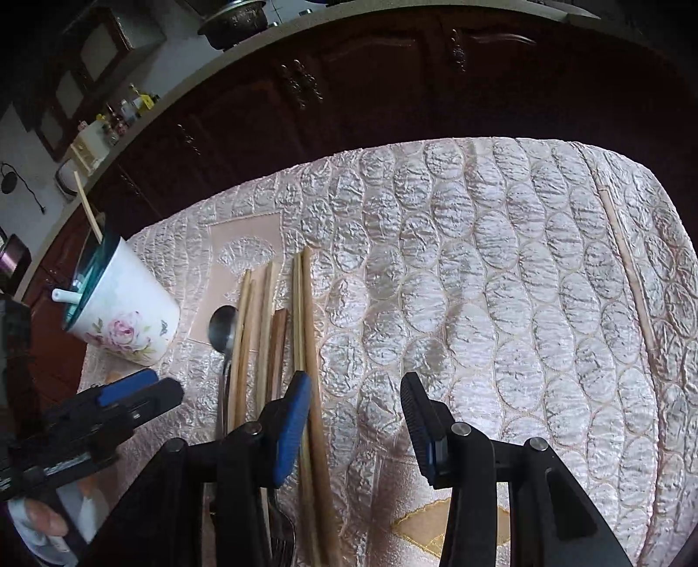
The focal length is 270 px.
How far away does point (x=191, y=134) sit from the point where this was shot?
A: 114 inches B: 25 inches C: 53 inches D: 247 inches
B
Please verify whether the lens is less than 20 inches from point (x=374, y=248).
A: No B: Yes
B
Of the two, point (x=380, y=136) and point (x=170, y=237), which one is farther back?
A: point (x=380, y=136) B: point (x=170, y=237)
A
What's the depth of point (x=292, y=293) in this frame?
A: 1 inch B: 8 inches C: 2 inches D: 4 inches
B
